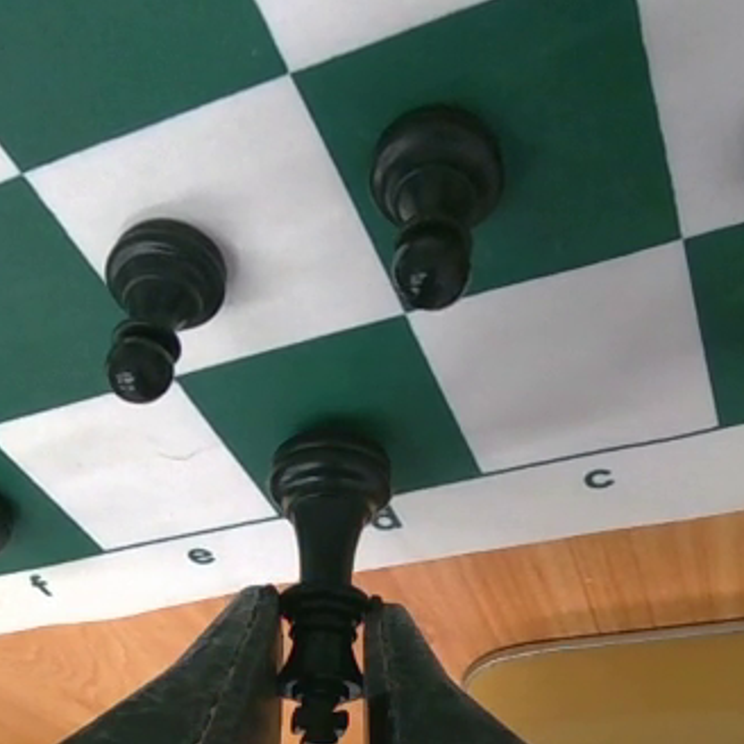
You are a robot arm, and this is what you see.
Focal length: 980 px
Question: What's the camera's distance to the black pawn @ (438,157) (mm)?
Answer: 109 millimeters

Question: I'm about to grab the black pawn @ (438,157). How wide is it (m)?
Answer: 0.013 meters

